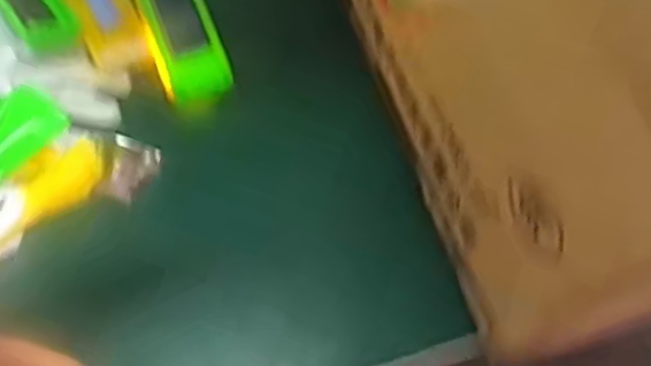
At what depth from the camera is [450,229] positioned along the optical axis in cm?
52.4

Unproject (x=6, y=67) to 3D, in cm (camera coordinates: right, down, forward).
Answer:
(-21.8, -7.9, 51.4)

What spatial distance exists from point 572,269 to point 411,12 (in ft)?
0.600

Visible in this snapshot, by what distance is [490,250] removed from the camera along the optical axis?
48.7 cm

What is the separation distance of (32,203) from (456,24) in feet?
0.849

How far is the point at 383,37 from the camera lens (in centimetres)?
55.6

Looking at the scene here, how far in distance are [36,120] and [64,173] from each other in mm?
28

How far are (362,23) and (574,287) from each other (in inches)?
9.74

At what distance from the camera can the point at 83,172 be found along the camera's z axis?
32.9 centimetres

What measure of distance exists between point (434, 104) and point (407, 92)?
31mm

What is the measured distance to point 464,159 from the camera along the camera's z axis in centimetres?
49.3

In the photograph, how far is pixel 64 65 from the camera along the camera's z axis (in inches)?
21.06

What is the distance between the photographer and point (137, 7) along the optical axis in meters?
0.549

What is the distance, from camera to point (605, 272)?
0.403m

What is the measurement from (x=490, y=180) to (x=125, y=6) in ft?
0.885

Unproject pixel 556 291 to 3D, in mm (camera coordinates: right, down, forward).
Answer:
(113, 54, 438)

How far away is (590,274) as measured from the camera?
411mm

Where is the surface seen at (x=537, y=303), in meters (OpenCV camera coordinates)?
(0.108, 0.062, 0.454)
